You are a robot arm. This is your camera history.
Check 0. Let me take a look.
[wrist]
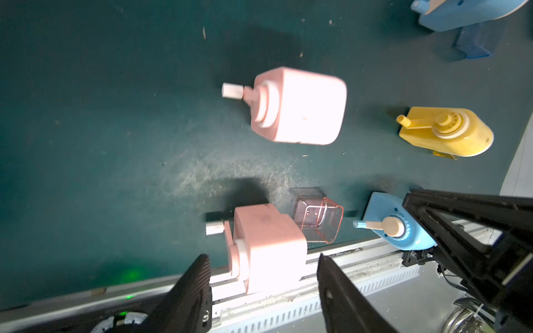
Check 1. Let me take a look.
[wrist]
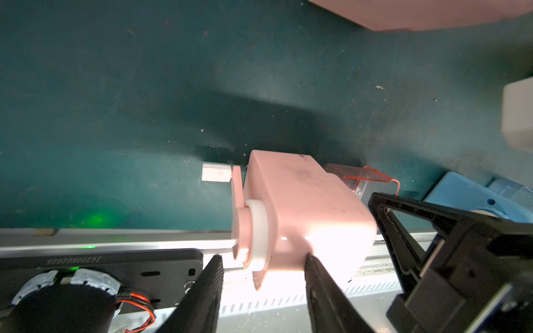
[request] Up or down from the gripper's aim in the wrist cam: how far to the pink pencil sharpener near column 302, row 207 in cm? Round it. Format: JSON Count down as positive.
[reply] {"down_cm": -3}
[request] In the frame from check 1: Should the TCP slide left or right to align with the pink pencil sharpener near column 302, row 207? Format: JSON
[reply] {"estimate": "right"}
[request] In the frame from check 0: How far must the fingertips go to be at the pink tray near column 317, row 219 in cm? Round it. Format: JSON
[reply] {"estimate_cm": 21}
